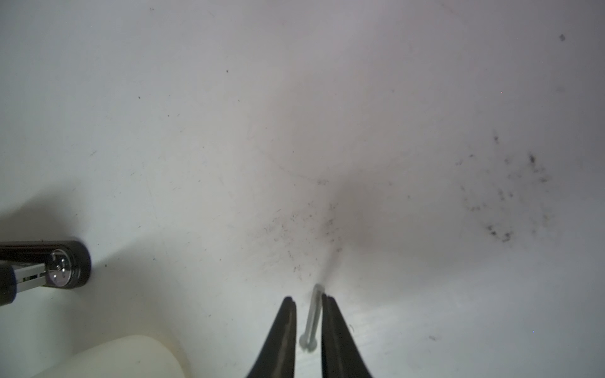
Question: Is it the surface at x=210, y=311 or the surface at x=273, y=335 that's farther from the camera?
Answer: The surface at x=210, y=311

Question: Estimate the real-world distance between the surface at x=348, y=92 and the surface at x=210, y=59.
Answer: 9.2cm

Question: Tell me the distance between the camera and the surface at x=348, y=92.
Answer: 11.5cm

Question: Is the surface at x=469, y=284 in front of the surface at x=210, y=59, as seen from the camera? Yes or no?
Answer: Yes

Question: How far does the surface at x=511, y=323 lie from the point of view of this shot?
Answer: 10.0cm

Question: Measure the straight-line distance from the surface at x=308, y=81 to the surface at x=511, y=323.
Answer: 15.2cm

